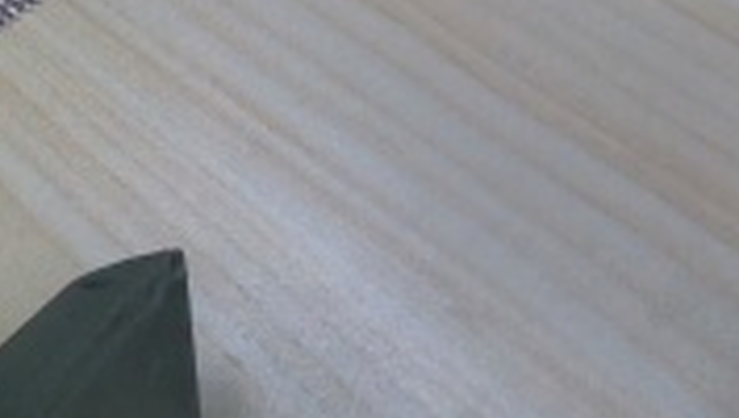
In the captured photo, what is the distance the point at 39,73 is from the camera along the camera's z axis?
135 mm

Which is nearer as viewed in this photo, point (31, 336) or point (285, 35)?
point (31, 336)

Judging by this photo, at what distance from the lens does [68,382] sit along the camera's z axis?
0.222 feet

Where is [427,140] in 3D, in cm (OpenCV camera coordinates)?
(0.8, -0.9, 12.4)

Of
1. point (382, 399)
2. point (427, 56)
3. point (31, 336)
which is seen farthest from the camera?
point (427, 56)

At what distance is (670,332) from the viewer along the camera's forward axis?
0.349 ft

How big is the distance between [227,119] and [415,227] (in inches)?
1.24

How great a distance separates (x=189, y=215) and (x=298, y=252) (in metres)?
0.02

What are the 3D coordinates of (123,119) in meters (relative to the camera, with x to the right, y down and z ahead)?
(-0.034, -0.012, 0.130)

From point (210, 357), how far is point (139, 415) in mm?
31

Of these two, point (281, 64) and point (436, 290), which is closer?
point (436, 290)

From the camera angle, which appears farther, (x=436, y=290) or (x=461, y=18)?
(x=461, y=18)

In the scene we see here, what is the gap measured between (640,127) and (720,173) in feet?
0.04

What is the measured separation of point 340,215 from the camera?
119 mm

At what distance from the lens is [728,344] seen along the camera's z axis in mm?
105

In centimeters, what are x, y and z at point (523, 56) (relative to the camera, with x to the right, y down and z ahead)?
(2.2, -2.2, 13.0)

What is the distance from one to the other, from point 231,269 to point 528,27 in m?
0.06

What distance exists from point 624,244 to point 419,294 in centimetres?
2.7

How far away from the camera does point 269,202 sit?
121 mm

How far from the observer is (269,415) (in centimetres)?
10.5

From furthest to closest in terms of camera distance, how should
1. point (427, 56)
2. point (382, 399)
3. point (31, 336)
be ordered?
point (427, 56), point (382, 399), point (31, 336)

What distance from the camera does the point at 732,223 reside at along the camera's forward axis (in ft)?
0.37

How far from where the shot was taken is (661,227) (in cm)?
11.4
